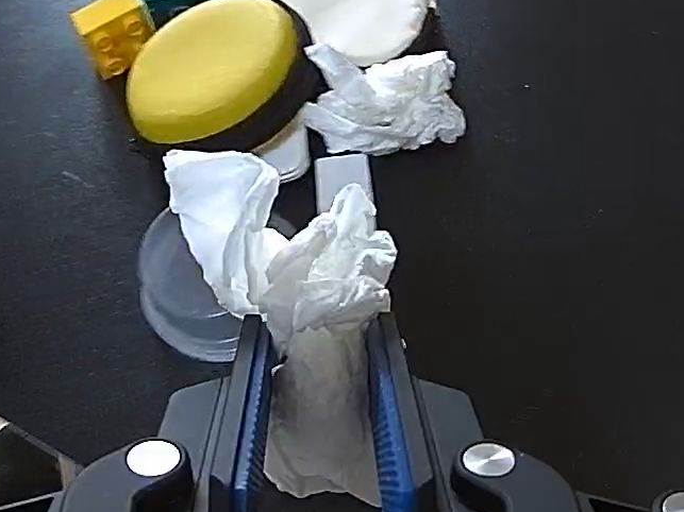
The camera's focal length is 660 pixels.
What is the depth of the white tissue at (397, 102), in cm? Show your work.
Real size ≈ 5.1 cm
Edges: (318, 97), (457, 106)
Apparent size = √((457 − 318)² + (106 − 97)²) = 139 px
Depth = focal length × real size / apparent size = 660 × 5.1 / 139 = 24.2 cm
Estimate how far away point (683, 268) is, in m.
0.209
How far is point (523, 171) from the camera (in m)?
0.242
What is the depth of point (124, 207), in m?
0.257
